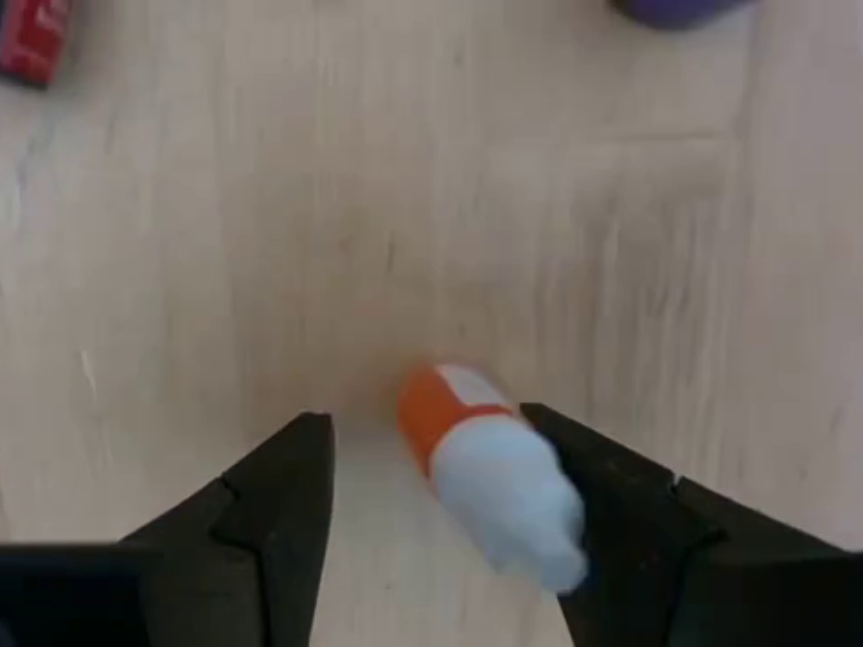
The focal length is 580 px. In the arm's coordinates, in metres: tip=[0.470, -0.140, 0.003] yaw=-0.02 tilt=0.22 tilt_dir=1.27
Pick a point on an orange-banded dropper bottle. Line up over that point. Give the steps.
Orange-banded dropper bottle: at (489, 464)
Where the gripper would land: (429, 425)
Gap right in the picture ≈ 0.003 m
Gap up in the picture ≈ 0.006 m (as if seen from straight overhead; perspective puts the point's pixel below the landing spot)
Picture right, in the arm's axes = (cos(yaw), sin(yaw)) = (cos(-0.02), sin(-0.02)) = (1.000, -0.020)
Picture up, in the arm's axes = (-sin(yaw), cos(yaw)) = (0.020, 1.000)
Move = gap right × picture right + gap up × picture up = 0.003 × (1.000, -0.020) + 0.006 × (0.020, 1.000) = (0.003, 0.006) m
Goal = tip + move = (0.470, -0.140) + (0.003, 0.006) = (0.473, -0.134) m
Distance to move = √(0.003² + 0.006²) = 0.007 m
Lined up before the move (within 0.02 m)? 0.007 < 0.02, so yes
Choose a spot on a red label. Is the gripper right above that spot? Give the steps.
Red label: at (31, 38)
Where the gripper would land: (429, 425)
Gap right in the picture ≈ -0.060 m
Gap up in the picture ≈ 0.063 m
Picture right, in the arm's axes = (cos(yaw), sin(yaw)) = (cos(-0.02), sin(-0.02)) = (1.000, -0.020)
Picture up, in the arm's axes = (-sin(yaw), cos(yaw)) = (0.020, 1.000)
Move = gap right × picture right + gap up × picture up = -0.060 × (1.000, -0.020) + 0.063 × (0.020, 1.000) = (-0.059, 0.064) m
Goal = tip + move = (0.470, -0.140) + (-0.059, 0.064) = (0.411, -0.076) m
Distance to move = √((-0.059)² + 0.064²) = 0.087 m
Lined up (within 0.02 m)? 0.087 ≥ 0.02, so no
